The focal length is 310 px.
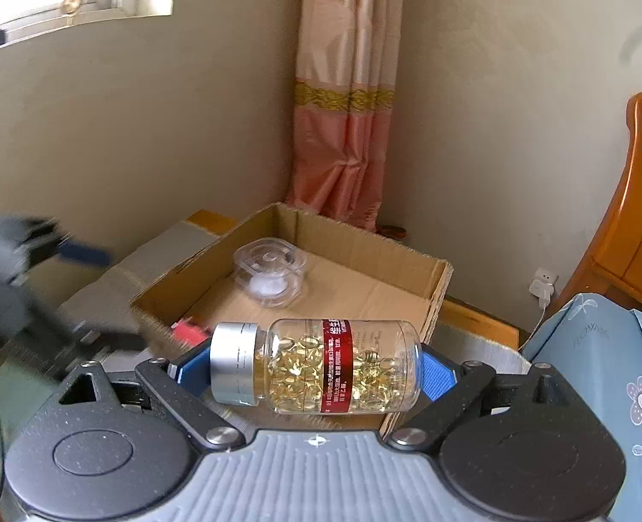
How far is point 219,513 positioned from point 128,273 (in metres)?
0.435

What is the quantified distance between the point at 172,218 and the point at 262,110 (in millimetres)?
321

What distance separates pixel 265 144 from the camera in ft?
2.394

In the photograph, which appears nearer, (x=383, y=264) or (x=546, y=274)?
(x=383, y=264)

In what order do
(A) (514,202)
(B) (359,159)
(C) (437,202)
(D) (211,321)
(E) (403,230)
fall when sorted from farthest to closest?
(E) (403,230)
(C) (437,202)
(A) (514,202)
(B) (359,159)
(D) (211,321)

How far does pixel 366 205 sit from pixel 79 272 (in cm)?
71.1

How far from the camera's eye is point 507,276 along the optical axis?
977 millimetres

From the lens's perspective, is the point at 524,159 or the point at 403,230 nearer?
the point at 524,159

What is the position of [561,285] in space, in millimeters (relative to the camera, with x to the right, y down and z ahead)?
(838, 76, 869)

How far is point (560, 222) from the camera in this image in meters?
0.785

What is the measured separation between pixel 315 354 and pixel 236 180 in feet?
2.123

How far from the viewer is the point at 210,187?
0.627 meters

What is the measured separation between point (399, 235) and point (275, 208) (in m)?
0.708

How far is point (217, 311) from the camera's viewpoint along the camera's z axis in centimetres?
34.0

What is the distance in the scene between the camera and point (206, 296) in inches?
13.92

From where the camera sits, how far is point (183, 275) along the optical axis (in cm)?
31.3

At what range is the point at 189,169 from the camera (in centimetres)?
55.5

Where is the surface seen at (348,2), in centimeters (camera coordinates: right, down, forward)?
(5.8, -51.9, 48.0)

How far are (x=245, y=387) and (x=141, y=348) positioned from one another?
11.9 centimetres

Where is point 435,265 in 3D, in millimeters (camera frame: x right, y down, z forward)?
(138, 4, 365)

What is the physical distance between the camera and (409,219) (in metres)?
1.063

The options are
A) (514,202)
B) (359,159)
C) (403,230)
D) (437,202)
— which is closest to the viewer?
(359,159)

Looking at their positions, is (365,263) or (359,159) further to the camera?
(359,159)
